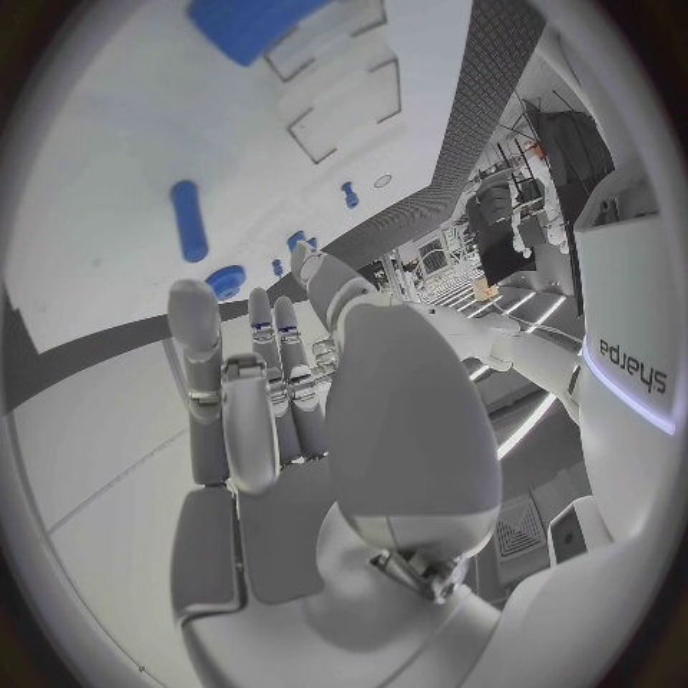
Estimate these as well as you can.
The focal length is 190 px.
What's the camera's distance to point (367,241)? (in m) ~0.424 metres
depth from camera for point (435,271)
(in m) ~2.091 metres
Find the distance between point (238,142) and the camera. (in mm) ~76 millimetres
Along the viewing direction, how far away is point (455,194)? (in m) ~0.338 metres
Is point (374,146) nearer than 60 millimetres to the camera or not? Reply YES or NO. NO
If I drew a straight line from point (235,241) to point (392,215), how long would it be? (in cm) ~28.8 centimetres
